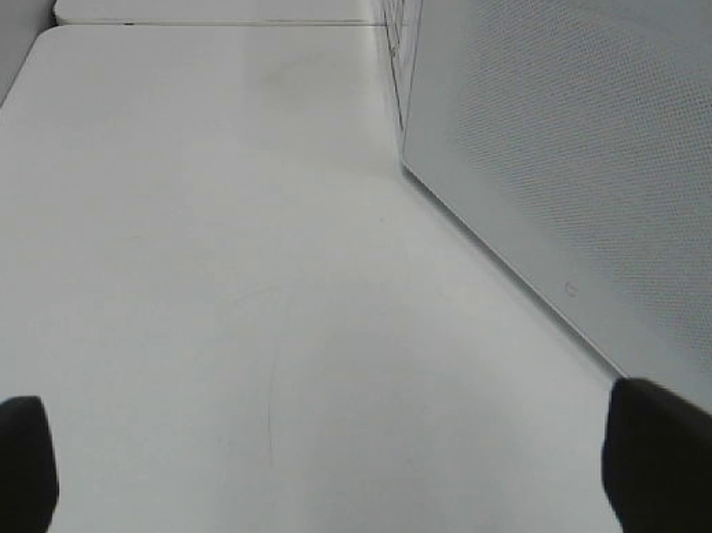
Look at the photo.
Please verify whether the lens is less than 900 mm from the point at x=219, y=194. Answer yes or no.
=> yes
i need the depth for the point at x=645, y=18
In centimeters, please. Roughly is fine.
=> Estimated at 31 cm.
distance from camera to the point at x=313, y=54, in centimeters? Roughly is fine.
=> Approximately 66 cm.
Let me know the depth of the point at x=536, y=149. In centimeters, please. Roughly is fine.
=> About 40 cm from the camera.
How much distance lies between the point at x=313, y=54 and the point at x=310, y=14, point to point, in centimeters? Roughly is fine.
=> Somewhere around 7 cm.
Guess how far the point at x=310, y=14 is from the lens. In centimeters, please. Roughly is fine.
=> Around 71 cm.
